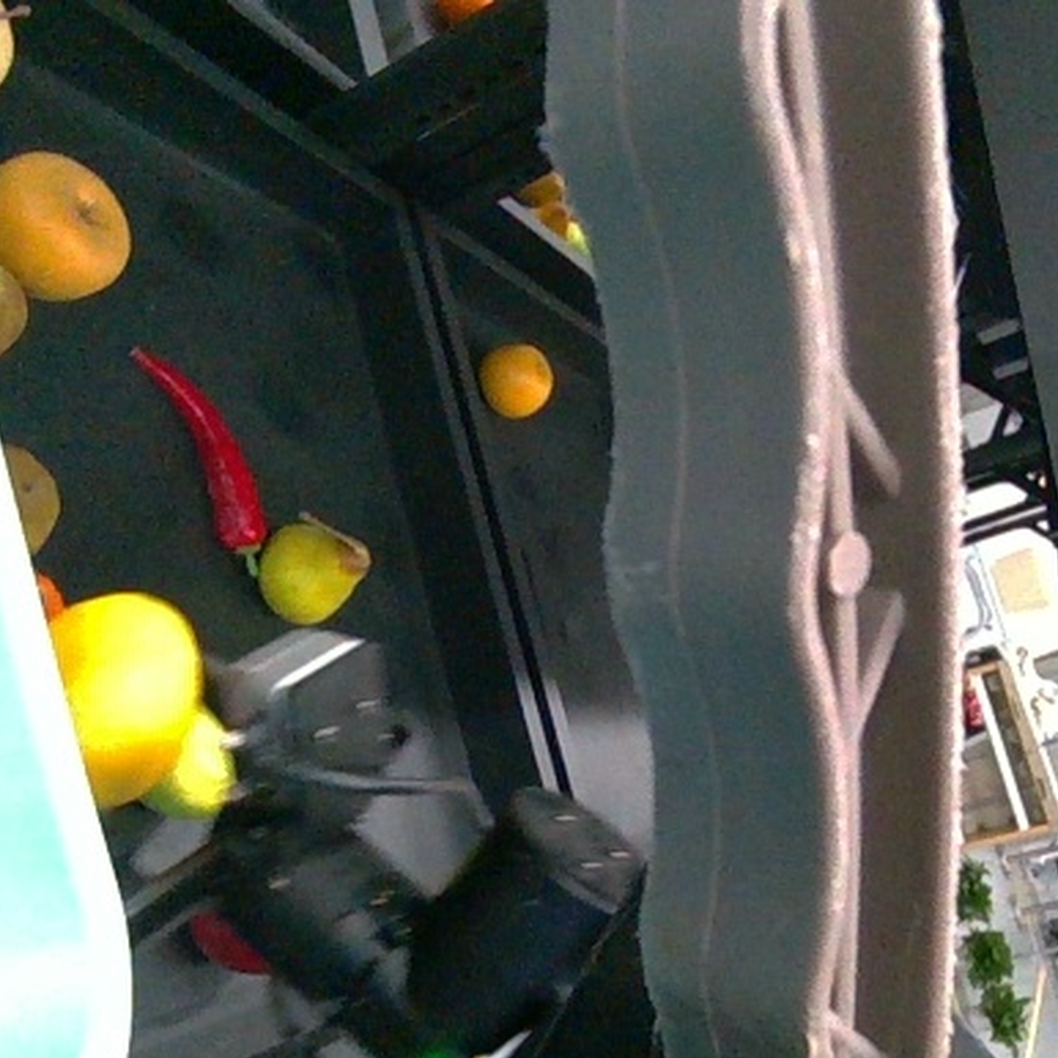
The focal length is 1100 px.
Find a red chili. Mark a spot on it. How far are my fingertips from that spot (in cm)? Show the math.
Where the fingertips would meet: pixel (726, 897), depth ≈ 10.2 cm
Red chili: pixel (209, 453), depth ≈ 74.4 cm
Ahead = object depth - fingertip depth = 74.4 - 10.2 = 64.2 cm
Right of the fingertips ≈ -29.7 cm
Down from the fingertips ≈ -16.8 cm
Straight-line distance = √(ahead² + right² + down²) = √(64.2² + (-29.7)² + (-16.8)²) = 72.7 cm
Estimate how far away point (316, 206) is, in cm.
96.0
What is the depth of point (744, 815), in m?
0.064
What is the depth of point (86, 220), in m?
0.633
